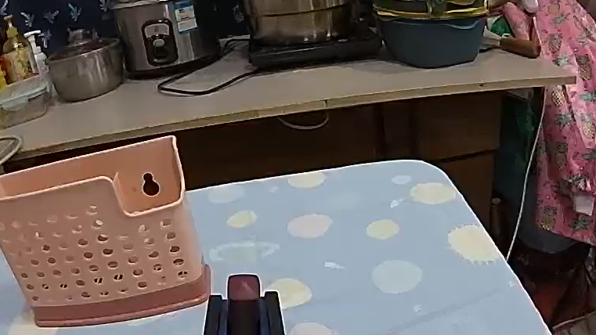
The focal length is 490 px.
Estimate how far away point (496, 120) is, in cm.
90.4
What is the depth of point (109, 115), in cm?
92.9
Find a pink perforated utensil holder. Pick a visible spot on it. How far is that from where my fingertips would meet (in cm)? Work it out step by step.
Where the fingertips would meet: at (248, 325), depth ≈ 12.9 cm
Pink perforated utensil holder: at (95, 235), depth ≈ 40.4 cm
Ahead = object depth - fingertip depth = 40.4 - 12.9 = 27.5 cm
Right of the fingertips ≈ -12.9 cm
Down from the fingertips ≈ 0.2 cm
Distance = √(ahead² + right² + down²) = √(27.5² + (-12.9)² + 0.2²) = 30.4 cm
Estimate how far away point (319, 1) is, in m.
0.924
